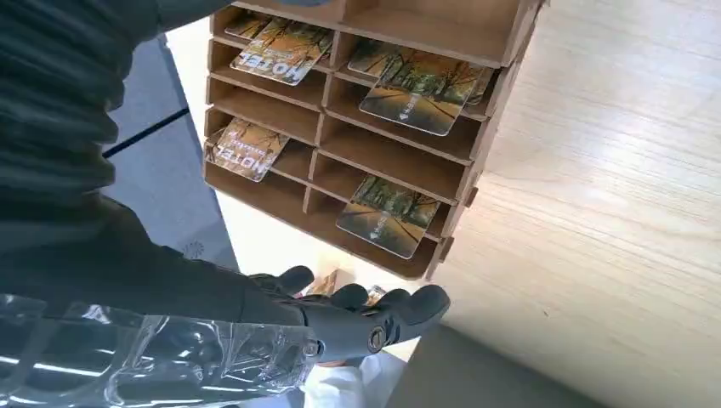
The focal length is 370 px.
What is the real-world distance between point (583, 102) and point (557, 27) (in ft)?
0.178

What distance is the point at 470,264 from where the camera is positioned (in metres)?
0.401

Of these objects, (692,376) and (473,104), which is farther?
(692,376)

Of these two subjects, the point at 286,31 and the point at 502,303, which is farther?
the point at 502,303

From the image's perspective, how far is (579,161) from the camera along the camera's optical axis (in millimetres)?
276

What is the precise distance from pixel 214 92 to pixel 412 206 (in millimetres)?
174

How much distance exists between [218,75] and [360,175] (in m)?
0.127

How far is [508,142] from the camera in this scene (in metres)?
0.296

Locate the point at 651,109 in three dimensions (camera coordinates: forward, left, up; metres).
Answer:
(0.233, -0.186, 0.062)

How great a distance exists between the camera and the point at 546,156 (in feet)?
0.942

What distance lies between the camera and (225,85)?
28.3cm

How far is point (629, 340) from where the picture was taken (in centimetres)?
35.2

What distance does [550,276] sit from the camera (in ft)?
1.166

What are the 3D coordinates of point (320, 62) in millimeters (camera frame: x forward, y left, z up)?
(235, 26, 92)

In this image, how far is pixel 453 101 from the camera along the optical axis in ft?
0.672

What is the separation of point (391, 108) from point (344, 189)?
0.234ft

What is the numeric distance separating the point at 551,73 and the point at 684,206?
0.435 feet

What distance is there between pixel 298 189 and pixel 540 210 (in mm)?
208

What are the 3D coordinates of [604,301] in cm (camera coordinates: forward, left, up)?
(33.9, -22.6, -8.8)

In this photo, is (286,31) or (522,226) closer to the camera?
(286,31)

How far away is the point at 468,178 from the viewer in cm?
21.5
